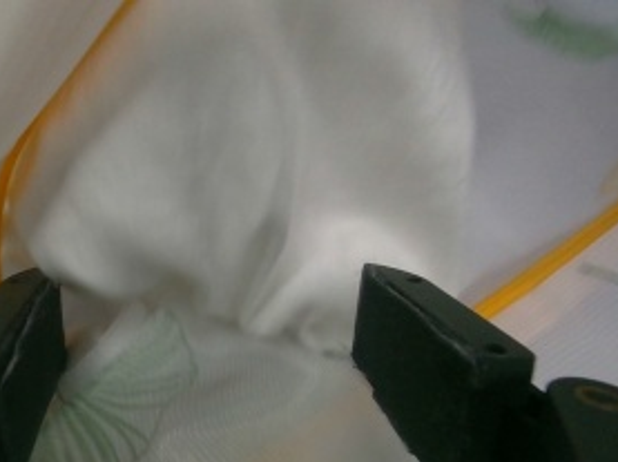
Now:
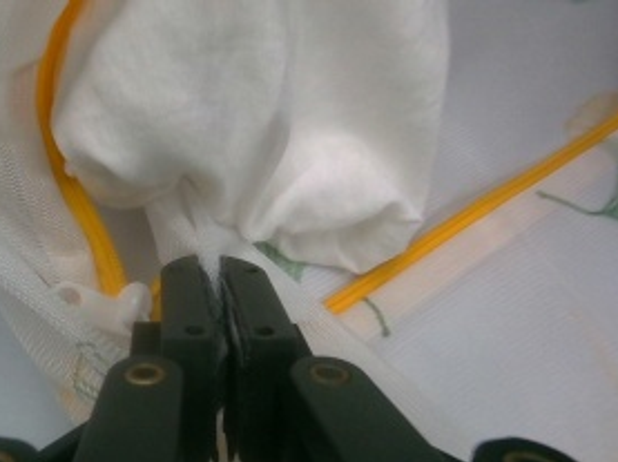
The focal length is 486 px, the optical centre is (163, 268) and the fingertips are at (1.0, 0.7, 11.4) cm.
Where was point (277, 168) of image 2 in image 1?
[279, 259]
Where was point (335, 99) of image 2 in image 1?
[346, 186]
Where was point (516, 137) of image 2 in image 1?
[549, 208]
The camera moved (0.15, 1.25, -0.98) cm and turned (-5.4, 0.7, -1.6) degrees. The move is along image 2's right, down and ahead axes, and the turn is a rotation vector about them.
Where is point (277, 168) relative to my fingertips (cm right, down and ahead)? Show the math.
Same point in image 1: (279, 259)
Lens distortion: small
Corrected for the turn = (279, 259) rotated by (5.4, -0.7, 1.6) degrees = (274, 216)
Disparity in y = 216 - 168 = 48 px
Pixels from centre = 216 - 268 = -52 px
Depth = (focal length * move down - pixels from centre * move ahead) / disparity = (486 * 1.25 - (-52) * (-0.98)) / 48 = (607.5 - 50.96) / 48 = 556.54 / 48 = 11.6 cm
Right of the camera = (x - centre x) * depth / focal length = (277 - 163) * 11.6 / 486 = 2.7 cm
Down from the camera = (y - centre y) * depth / focal length = (168 - 268) * 11.6 / 486 = -2.4 cm
Offset = (right, down, depth) - fingertips = (2.7, -2.4, 11.6) - (1.0, 0.7, 11.4) = (1.7, -3.1, 0.2) cm
Would closing now pinch that exact spot? no
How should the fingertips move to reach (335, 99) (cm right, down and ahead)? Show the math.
Same point in image 1: (346, 186)
Lens distortion: small
Corrected for the turn = (346, 186) rotated by (5.4, -0.7, 1.6) degrees = (346, 144)
Disparity in y = 144 - 99 = 45 px
Pixels from centre = 144 - 268 = -124 px
Depth = (focal length * move down - pixels from centre * move ahead) / disparity = (486 * 1.25 - (-124) * (-0.98)) / 45 = (607.5 - 121.52) / 45 = 485.98 / 45 = 10.8 cm
Right of the camera = (x - centre x) * depth / focal length = (335 - 163) * 10.8 / 486 = 3.8 cm
Down from the camera = (y - centre y) * depth / focal length = (99 - 268) * 10.8 / 486 = -3.8 cm
Offset = (right, down, depth) - fingertips = (3.8, -3.8, 10.8) - (1.0, 0.7, 11.4) = (2.8, -4.5, -0.6) cm
Would closing now pinch that exact spot? no
